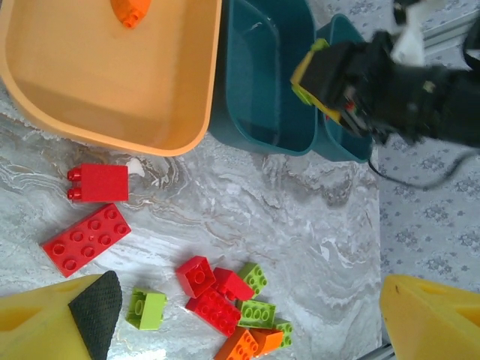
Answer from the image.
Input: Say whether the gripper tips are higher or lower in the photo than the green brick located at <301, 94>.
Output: lower
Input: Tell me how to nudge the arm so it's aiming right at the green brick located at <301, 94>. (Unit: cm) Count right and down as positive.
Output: (5.7, -1.9)
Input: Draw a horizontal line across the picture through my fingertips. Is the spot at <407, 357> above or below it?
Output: below
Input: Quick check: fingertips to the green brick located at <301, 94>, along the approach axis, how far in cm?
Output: 25.1
